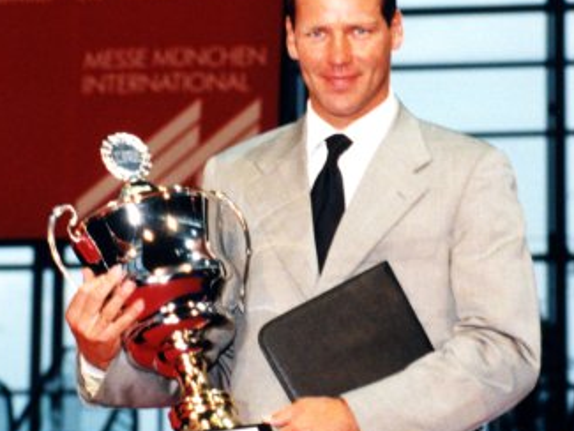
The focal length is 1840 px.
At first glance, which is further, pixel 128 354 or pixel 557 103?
pixel 557 103

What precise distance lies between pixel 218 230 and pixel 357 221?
27cm

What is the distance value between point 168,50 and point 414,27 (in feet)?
15.8

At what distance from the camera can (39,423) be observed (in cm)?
1226

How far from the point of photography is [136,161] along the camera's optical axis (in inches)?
121

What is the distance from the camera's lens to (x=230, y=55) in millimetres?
8076

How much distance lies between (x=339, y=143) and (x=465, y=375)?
51 centimetres

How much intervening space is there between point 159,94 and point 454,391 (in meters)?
5.46

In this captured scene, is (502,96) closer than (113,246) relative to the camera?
No

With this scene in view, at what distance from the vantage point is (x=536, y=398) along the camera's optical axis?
1171 centimetres

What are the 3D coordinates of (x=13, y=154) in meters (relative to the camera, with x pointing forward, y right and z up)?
(8.24, -1.23, 0.27)

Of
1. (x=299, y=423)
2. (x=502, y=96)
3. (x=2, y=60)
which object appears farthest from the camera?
(x=502, y=96)

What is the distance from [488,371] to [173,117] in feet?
17.6

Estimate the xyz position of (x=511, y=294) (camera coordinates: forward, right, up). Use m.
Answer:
(2.92, 0.36, -0.12)

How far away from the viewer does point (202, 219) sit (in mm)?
3007

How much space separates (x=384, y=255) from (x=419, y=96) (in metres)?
9.71

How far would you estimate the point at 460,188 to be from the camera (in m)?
3.02

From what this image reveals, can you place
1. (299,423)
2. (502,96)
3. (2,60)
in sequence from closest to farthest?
(299,423) < (2,60) < (502,96)

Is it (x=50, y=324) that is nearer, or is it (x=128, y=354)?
(x=128, y=354)

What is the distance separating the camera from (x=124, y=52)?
325 inches

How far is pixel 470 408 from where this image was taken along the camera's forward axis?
2.84m

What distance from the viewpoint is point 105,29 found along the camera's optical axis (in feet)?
27.2

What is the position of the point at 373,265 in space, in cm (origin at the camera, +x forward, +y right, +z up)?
(298, 14, -8)
